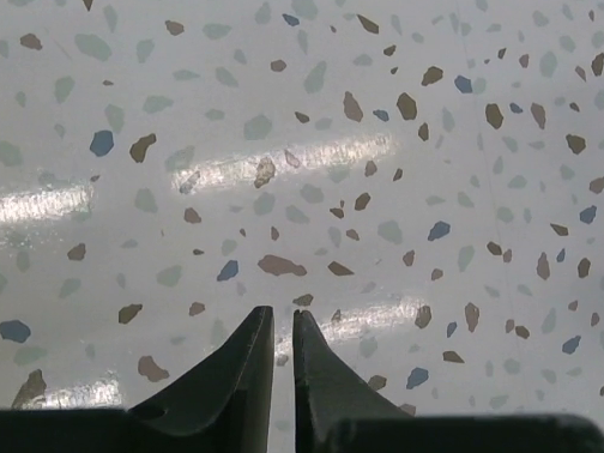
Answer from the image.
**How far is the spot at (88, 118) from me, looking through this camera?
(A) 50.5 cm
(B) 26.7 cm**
B

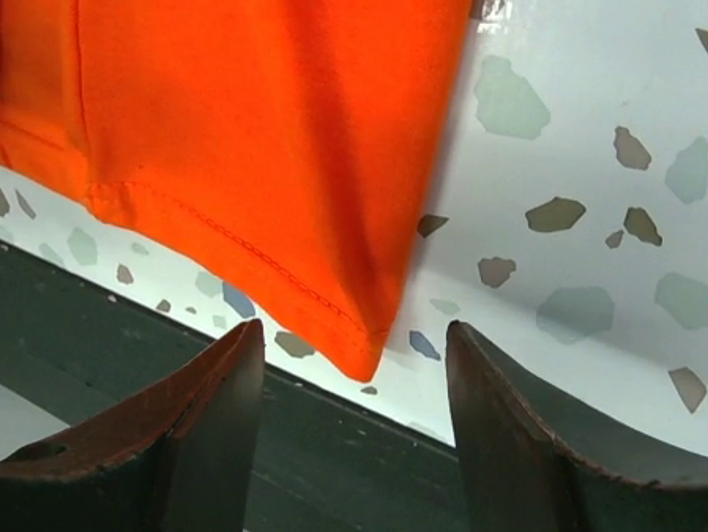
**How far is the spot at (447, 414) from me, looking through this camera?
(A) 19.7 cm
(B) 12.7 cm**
A

